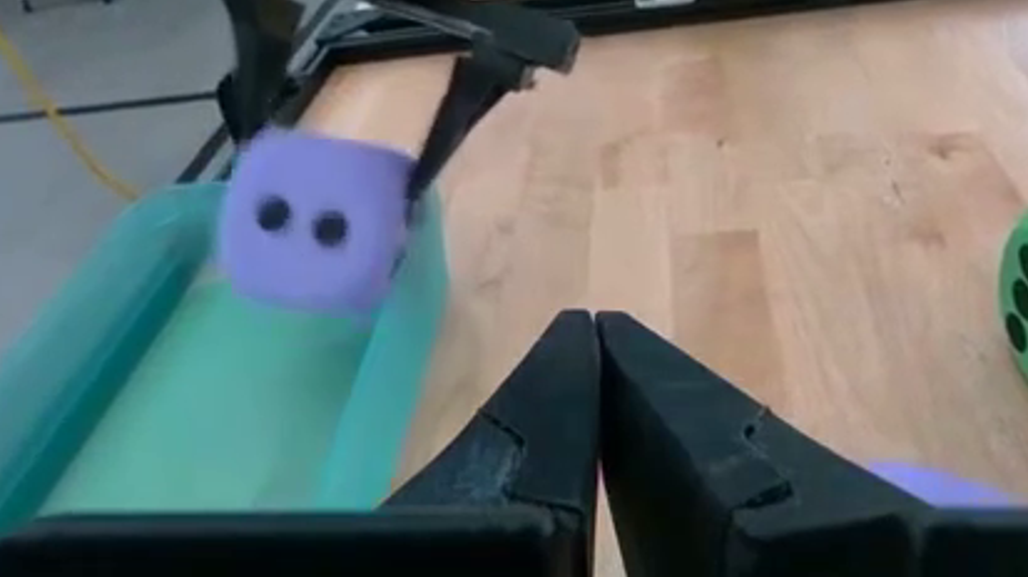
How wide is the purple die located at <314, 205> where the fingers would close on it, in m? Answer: 0.080
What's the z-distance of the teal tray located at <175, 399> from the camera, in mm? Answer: 416
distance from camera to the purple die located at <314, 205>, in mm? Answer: 351
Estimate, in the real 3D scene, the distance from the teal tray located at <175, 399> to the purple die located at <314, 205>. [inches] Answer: 5.9
